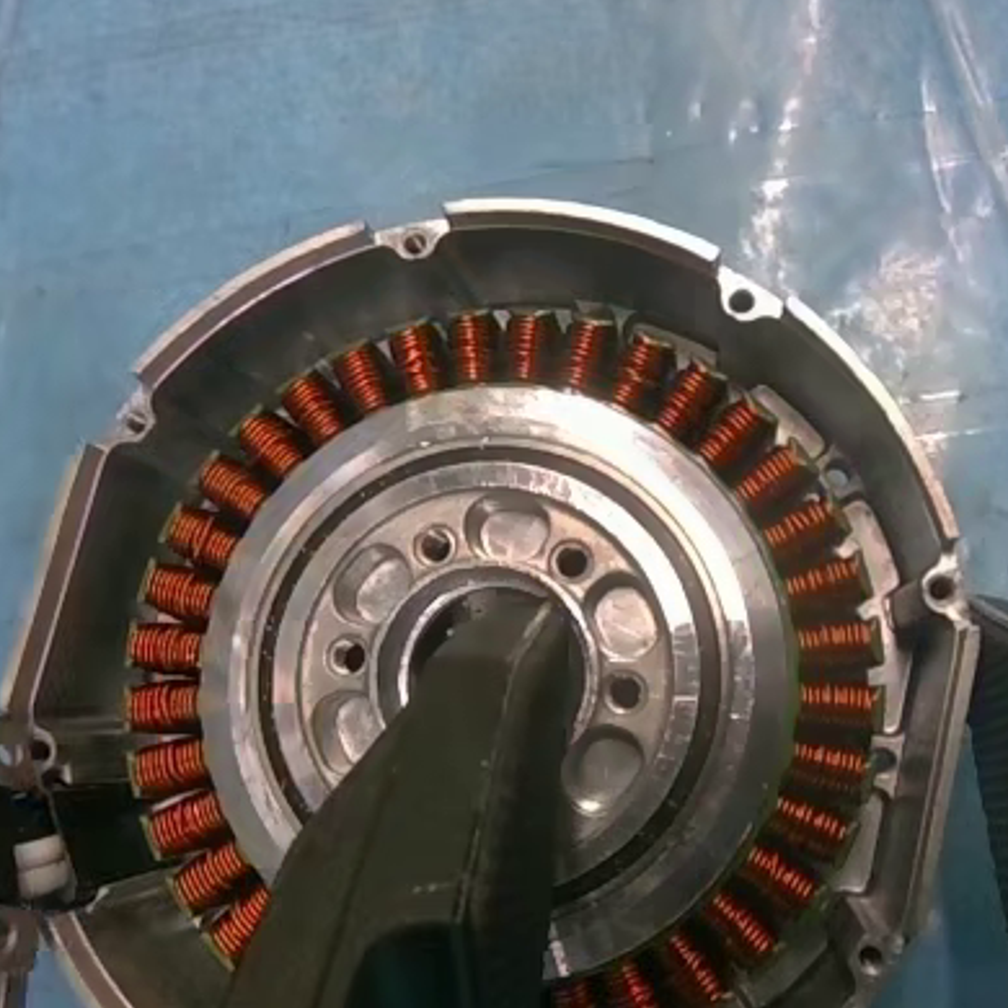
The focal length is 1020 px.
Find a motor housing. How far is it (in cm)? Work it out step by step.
Pixel: (681, 619)
Edges: (50, 532), (942, 814)
Size in pixels = √((942 - 50)² + (814 - 532)²) = 936 px
Physical size ≈ 9.5 cm
Distance = focal length · physical size / size in pixels = 1020 · 9.5 / 936 = 10.4 cm
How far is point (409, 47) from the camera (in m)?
0.141
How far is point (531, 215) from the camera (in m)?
0.105
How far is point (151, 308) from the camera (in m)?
0.140
